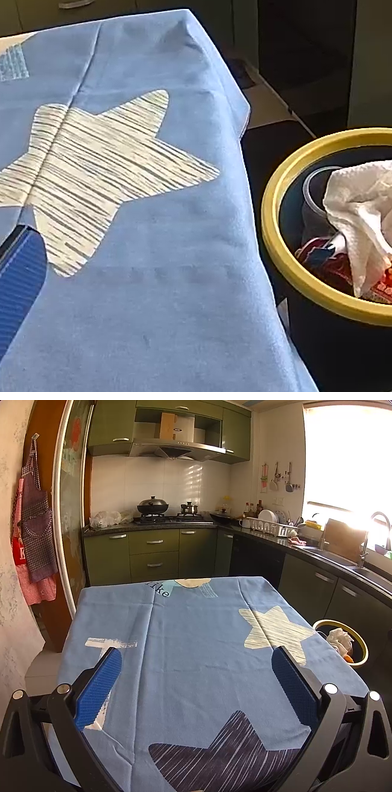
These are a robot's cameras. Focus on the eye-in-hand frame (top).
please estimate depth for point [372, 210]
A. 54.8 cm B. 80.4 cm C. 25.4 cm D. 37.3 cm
D.

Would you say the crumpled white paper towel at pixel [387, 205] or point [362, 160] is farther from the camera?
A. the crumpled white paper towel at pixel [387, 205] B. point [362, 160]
B.

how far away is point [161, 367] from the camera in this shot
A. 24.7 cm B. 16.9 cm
A.

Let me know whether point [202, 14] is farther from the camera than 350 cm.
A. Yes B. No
B.

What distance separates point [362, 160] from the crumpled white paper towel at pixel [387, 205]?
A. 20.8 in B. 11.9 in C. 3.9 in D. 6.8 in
C.

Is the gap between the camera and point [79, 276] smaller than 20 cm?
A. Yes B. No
B.

